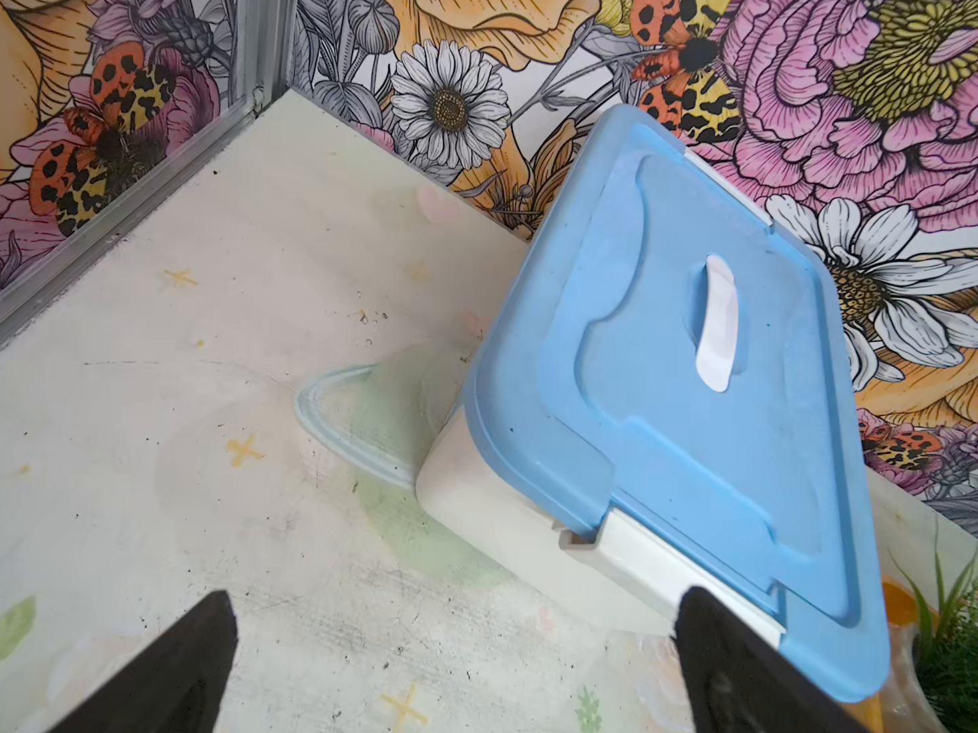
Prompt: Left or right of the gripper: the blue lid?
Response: Going by the photo, right.

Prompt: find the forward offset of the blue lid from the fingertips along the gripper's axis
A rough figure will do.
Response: Estimated 109 millimetres.

